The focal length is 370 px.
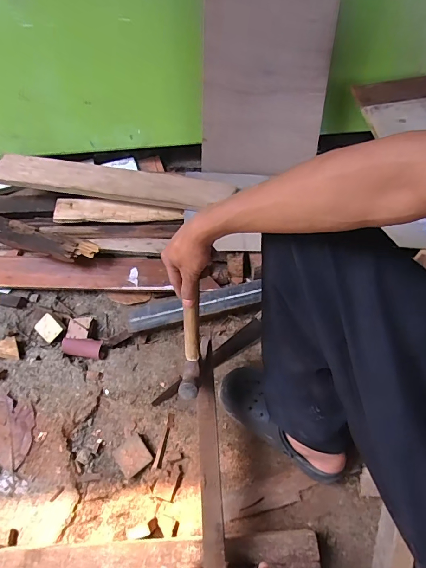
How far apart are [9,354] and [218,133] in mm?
782

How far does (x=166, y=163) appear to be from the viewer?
1137 millimetres

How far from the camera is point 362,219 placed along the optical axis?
1.165 feet

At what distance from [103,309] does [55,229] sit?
237mm

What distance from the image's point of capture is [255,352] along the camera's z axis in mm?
841

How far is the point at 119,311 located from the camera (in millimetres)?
909

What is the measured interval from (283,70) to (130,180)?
0.485m

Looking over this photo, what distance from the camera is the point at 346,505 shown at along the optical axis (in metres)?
0.696

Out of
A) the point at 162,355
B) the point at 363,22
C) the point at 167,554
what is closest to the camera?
the point at 167,554

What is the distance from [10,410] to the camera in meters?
0.782

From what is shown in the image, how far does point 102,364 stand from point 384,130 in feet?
3.003

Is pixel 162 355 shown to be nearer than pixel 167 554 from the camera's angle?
No

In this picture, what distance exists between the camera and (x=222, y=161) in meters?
1.108

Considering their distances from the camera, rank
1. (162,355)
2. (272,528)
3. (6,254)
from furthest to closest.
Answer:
(6,254) → (162,355) → (272,528)

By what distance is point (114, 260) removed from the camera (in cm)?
92.9

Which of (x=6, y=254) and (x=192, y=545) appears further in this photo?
(x=6, y=254)

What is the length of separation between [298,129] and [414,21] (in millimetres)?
602

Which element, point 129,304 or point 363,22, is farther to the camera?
point 363,22

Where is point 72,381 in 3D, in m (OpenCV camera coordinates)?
(-0.308, 0.214, 0.816)

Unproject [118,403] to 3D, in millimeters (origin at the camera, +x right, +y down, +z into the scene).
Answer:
(-202, 255, 795)

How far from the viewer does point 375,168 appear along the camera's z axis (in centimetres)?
32.3

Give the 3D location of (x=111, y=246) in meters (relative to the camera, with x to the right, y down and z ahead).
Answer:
(-0.258, -0.095, 0.942)

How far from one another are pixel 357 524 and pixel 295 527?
4.54 inches
